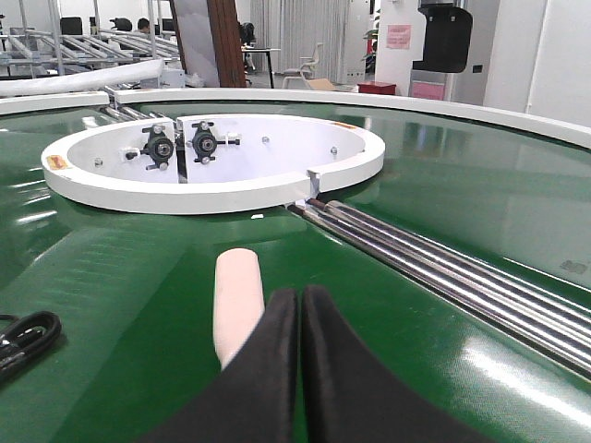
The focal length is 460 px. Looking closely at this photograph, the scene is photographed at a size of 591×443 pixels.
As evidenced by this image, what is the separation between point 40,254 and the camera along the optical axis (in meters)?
0.536

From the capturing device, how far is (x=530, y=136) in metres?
1.210

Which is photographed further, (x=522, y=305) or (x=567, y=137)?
(x=567, y=137)

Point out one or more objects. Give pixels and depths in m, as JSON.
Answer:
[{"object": "broom", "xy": [238, 293], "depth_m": 0.364}]

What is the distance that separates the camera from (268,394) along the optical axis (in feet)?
0.231

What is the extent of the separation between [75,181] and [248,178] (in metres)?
0.566

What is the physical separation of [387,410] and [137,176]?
1048mm

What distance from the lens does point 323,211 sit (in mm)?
677

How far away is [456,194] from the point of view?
768 mm

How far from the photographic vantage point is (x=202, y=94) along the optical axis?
168.2 centimetres

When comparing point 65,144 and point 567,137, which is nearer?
point 65,144

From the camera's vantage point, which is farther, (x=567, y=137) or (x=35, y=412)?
(x=567, y=137)

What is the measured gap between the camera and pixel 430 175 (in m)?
0.860

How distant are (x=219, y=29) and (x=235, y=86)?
25.3 cm

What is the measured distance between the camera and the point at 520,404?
0.332m

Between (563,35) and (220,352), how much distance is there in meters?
3.508

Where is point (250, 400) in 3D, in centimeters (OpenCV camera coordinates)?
(-0.7, 2.9, 6.9)

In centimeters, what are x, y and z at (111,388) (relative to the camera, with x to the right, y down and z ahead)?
(-13.7, 13.7, 34.4)
